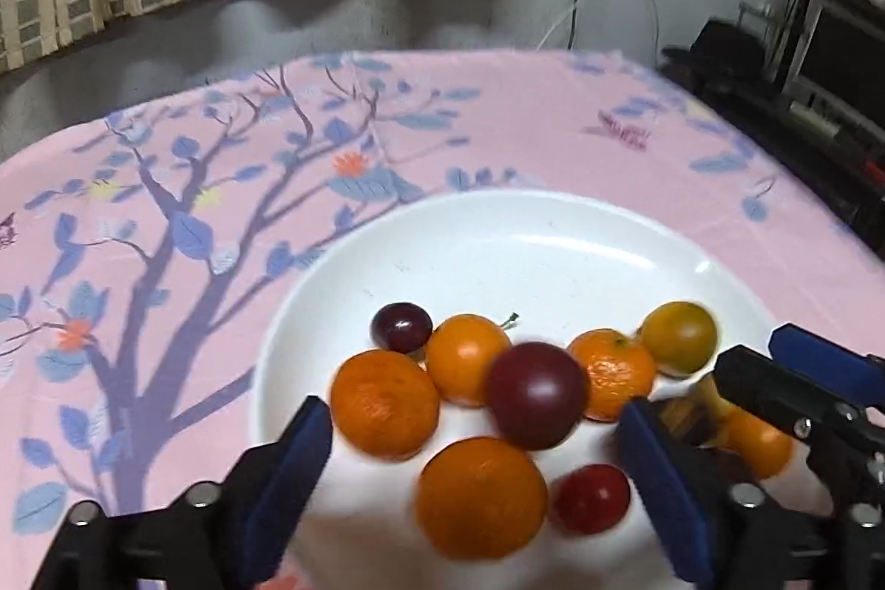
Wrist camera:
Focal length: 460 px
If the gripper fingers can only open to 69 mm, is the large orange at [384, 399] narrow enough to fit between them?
Yes

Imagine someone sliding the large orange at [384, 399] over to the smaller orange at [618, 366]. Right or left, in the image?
right

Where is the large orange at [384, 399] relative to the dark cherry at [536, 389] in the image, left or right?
left

